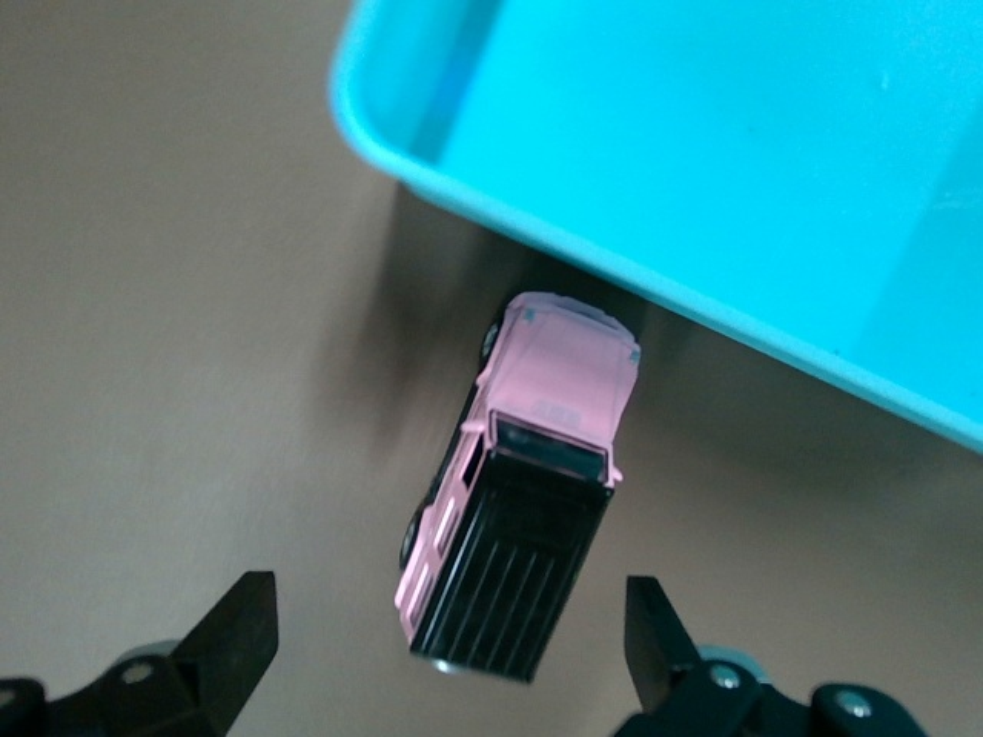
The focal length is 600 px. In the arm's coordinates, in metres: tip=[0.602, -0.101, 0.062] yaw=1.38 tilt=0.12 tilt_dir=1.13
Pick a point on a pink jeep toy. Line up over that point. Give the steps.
Pink jeep toy: at (499, 533)
Where the gripper would land: (452, 558)
Offset right in the image ≈ 0.014 m
Offset up in the image ≈ 0.007 m
Image right, in the arm's axes = (cos(yaw), sin(yaw)) = (cos(1.38), sin(1.38)) = (0.190, 0.982)
Image up, in the arm's axes = (-sin(yaw), cos(yaw)) = (-0.982, 0.190)
Move = offset right × image right + offset up × image up = 0.014 × (0.190, 0.982) + 0.007 × (-0.982, 0.190) = (-0.004, 0.015) m
Target = tip + move = (0.602, -0.101) + (-0.004, 0.015) = (0.598, -0.086) m
Distance to move = √((-0.004)² + 0.015²) = 0.016 m
Lined up before the move (within 0.02 m)? 0.016 < 0.02, so yes
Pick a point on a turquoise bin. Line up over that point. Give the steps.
Turquoise bin: at (759, 165)
Where the gripper would land: (452, 558)
Offset right in the image ≈ 0.124 m
Offset up in the image ≈ 0.127 m
Image right, in the arm's axes = (cos(yaw), sin(yaw)) = (cos(1.38), sin(1.38)) = (0.190, 0.982)
Image up, in the arm's axes = (-sin(yaw), cos(yaw)) = (-0.982, 0.190)
Move = offset right × image right + offset up × image up = 0.124 × (0.190, 0.982) + 0.127 × (-0.982, 0.190) = (-0.101, 0.146) m
Target = tip + move = (0.602, -0.101) + (-0.101, 0.146) = (0.501, 0.045) m
Distance to move = √((-0.101)² + 0.146²) = 0.178 m
Lined up before the move (within 0.02 m)? 0.178 ≥ 0.02, so no
